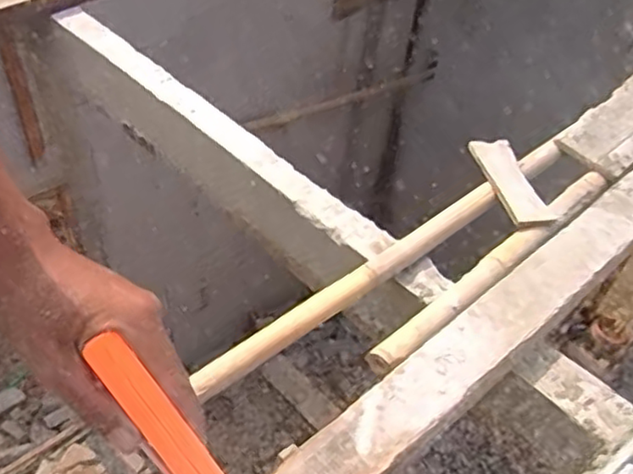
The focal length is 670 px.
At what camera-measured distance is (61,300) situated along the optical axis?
361 millimetres

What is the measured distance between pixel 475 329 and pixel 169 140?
1.010 metres

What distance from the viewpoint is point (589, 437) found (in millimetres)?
1193

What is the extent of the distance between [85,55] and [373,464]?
1598mm

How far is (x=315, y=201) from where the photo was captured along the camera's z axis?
155.2cm

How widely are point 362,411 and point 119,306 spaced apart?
768 millimetres

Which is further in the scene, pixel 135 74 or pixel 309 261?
pixel 135 74

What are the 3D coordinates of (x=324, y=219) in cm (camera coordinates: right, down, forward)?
(1.6, -3.9, 151.6)

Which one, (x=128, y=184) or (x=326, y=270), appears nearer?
(x=326, y=270)

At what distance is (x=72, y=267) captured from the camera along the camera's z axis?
37.2cm

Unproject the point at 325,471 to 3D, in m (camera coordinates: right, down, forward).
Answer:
(0.013, 0.351, 0.995)

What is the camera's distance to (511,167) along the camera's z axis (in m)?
1.582

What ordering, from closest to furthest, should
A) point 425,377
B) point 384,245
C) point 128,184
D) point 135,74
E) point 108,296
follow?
point 108,296 → point 425,377 → point 384,245 → point 135,74 → point 128,184

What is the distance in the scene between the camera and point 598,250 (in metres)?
1.407

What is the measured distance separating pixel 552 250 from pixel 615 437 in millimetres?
389

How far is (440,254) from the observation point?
1775 mm

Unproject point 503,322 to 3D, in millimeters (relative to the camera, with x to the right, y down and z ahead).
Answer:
(345, 158, 1245)

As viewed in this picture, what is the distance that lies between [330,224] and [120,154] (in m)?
1.020

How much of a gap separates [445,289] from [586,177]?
0.532 meters

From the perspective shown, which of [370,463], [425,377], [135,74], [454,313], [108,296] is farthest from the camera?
[135,74]

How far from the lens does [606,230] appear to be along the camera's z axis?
145.9 cm

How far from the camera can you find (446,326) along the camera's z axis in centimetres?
123.0
